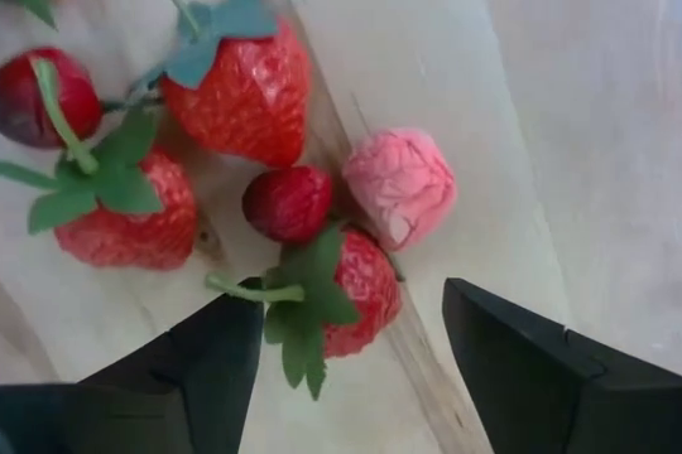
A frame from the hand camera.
Gripper needs to face the strawberry @ (346,290). What's the shift across and up/down in m? No need to be exact. 0.01 m to the left, 0.01 m up
